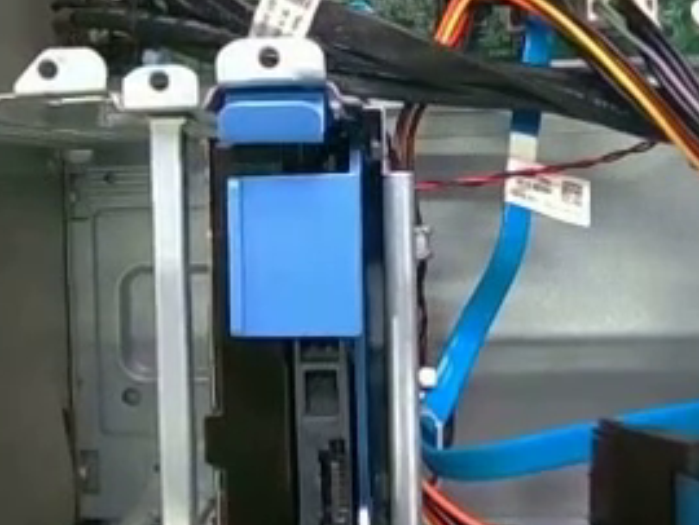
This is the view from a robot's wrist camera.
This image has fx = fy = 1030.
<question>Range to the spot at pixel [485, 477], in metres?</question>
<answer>0.218 m</answer>
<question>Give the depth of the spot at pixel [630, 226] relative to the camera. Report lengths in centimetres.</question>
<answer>32.2 cm</answer>
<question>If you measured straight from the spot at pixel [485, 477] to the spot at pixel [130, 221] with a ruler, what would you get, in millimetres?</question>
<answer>152 mm</answer>
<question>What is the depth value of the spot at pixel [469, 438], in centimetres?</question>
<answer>32.7 cm</answer>
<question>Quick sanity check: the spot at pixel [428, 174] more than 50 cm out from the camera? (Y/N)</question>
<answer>N</answer>
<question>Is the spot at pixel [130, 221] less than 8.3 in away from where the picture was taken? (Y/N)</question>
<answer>N</answer>
